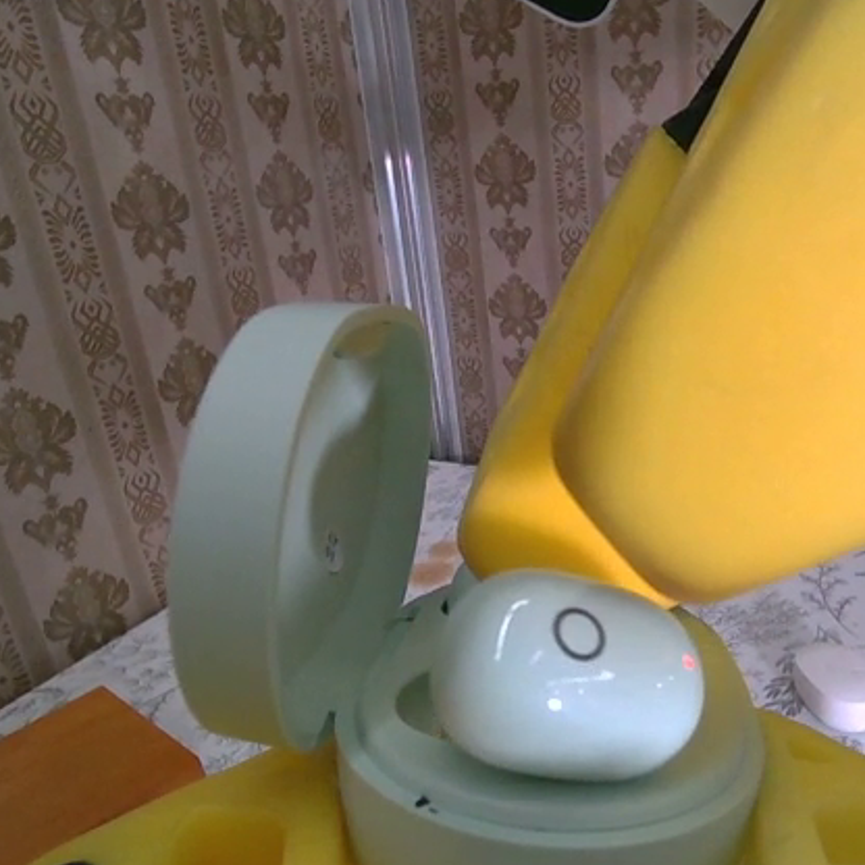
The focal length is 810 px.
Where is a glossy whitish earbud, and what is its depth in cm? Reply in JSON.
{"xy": [568, 676], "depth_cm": 5.6}
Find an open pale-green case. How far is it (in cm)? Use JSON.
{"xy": [533, 863], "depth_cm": 5.8}
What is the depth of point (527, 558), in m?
0.076
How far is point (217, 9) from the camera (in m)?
0.646
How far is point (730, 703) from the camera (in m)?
0.072
